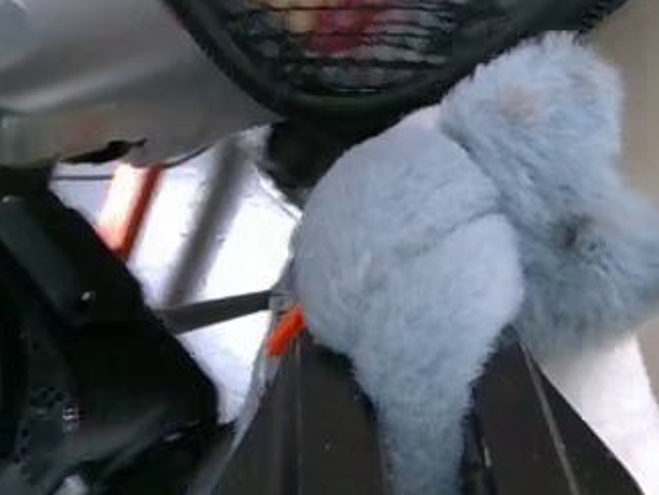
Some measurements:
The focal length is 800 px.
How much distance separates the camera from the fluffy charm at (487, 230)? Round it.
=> 8 cm
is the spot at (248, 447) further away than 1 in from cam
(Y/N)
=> Y
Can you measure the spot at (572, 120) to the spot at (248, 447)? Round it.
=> 5 cm
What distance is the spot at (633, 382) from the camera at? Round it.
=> 9 cm
